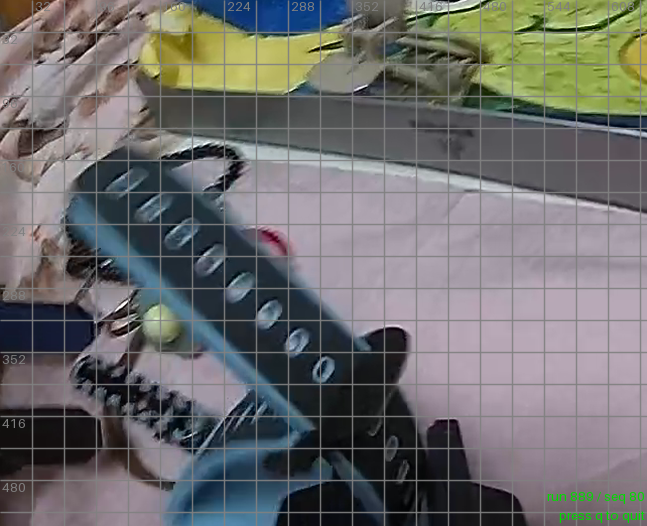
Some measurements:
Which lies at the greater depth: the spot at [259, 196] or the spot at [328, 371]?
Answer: spot at [259, 196]
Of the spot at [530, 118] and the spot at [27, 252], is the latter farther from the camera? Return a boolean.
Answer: true
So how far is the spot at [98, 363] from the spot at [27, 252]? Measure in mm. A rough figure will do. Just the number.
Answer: 118
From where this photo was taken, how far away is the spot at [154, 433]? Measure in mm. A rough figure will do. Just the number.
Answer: 172
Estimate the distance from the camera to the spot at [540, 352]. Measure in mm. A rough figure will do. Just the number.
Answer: 146
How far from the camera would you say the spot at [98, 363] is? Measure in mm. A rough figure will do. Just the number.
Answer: 192
